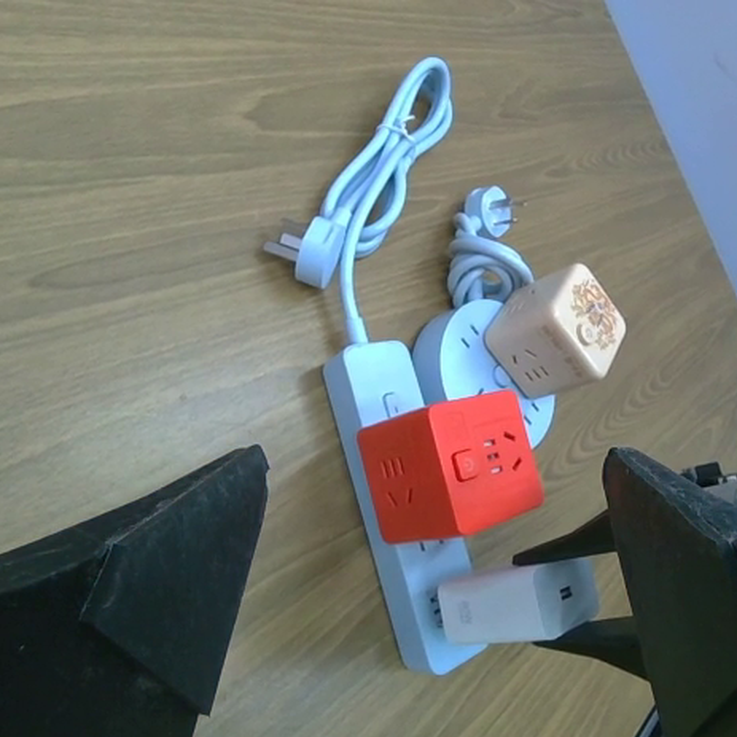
**To be centred horizontally in the shot, must the beige cube adapter move to the right or to the left?
a. left
b. right**
a.

**The gripper's maximum opening is 6.7in. Is the red cube socket too wide to go between the fingers?
a. No
b. Yes**
a.

**Is the beige cube adapter over 4.5in across?
a. Yes
b. No**
b.

**Which direction in the image, down or up, should the red cube socket be moved toward the beige cube adapter?
a. down
b. up**
b.

